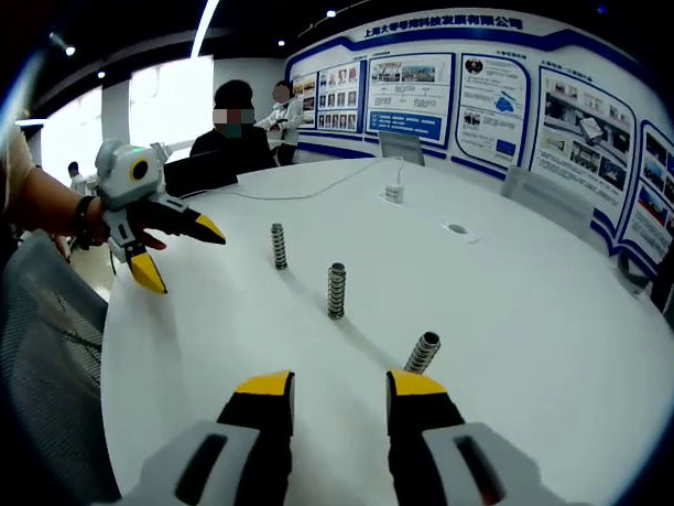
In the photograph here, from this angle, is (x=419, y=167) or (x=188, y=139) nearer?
(x=419, y=167)

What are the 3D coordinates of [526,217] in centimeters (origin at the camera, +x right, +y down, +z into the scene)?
(62.4, -12.6, 57.0)

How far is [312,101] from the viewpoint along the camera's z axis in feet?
10.941

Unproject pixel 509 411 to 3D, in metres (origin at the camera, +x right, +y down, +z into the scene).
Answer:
(0.147, 0.133, 0.120)

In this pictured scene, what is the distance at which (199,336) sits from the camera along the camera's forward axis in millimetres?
186

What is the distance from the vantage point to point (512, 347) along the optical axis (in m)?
0.179

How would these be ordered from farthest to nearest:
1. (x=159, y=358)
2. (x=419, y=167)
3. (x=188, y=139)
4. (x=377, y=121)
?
1. (x=188, y=139)
2. (x=377, y=121)
3. (x=419, y=167)
4. (x=159, y=358)

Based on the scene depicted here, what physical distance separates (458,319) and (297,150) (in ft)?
14.895

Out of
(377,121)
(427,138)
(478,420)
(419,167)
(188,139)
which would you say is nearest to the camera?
(478,420)

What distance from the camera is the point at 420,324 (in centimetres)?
21.5

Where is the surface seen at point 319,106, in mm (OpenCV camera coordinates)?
(-285, -2383, 3225)

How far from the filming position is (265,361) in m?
0.174

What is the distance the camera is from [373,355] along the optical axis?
18.4 cm

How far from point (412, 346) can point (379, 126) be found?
2.843 m

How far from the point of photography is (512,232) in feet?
1.451

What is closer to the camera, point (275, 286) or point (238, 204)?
point (275, 286)

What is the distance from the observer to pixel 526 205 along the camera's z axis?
68.4 cm

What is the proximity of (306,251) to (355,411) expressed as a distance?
8.83 inches

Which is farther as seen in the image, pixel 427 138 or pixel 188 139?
pixel 188 139

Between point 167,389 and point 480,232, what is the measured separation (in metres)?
0.554

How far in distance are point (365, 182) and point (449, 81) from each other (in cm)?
195.3

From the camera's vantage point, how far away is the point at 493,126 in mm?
1432

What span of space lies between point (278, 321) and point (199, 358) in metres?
0.086
